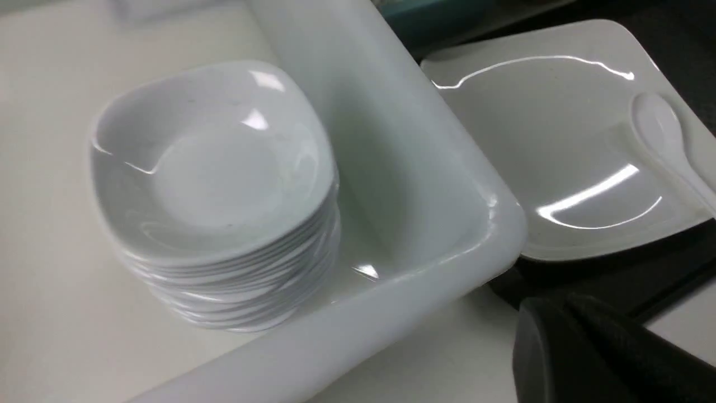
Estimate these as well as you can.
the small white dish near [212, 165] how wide 12.7 centimetres
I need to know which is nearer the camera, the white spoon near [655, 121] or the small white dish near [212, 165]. The small white dish
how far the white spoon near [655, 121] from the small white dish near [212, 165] 39.5 centimetres
